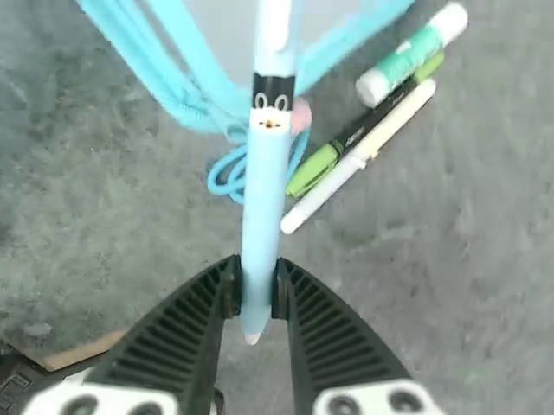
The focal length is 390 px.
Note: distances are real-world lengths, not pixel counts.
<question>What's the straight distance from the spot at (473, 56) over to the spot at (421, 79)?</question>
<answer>0.044 m</answer>
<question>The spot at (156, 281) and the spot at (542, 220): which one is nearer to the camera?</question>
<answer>the spot at (156, 281)</answer>
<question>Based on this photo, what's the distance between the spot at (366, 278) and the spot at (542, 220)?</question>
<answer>0.144 m</answer>
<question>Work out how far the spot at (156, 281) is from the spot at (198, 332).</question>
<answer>0.163 m</answer>
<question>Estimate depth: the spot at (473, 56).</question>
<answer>0.275 m</answer>
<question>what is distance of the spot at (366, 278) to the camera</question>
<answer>0.272 m</answer>
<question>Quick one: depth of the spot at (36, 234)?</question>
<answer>0.234 m</answer>
